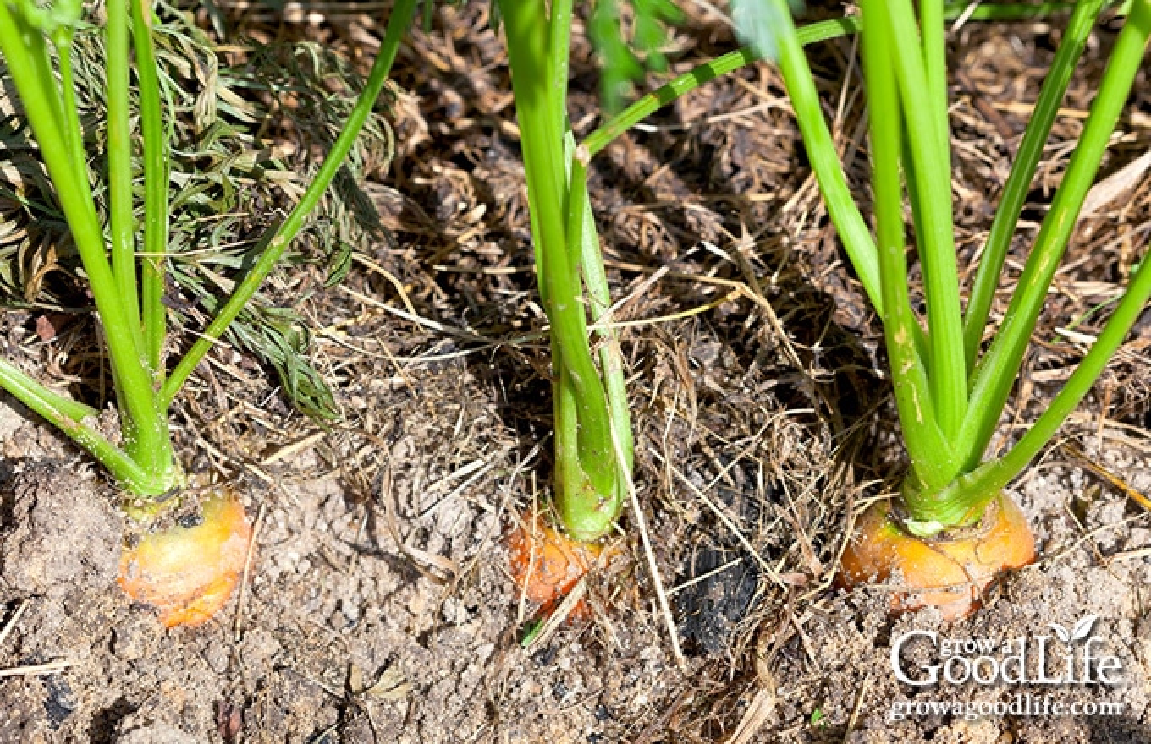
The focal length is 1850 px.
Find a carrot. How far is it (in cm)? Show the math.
Pixel: (936, 558)
Edges: (840, 567), (1035, 548)
Span in pixels = sqrt((1035 - 840)**2 + (567 - 548)**2) = 196 px
Actual span ~ 3.8 cm
Distance = focal length * actual span / span in pixels = 1850 * 3.8 / 196 = 35.9 cm
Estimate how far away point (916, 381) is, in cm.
33.1
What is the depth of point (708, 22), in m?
0.454
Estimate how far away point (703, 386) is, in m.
0.383
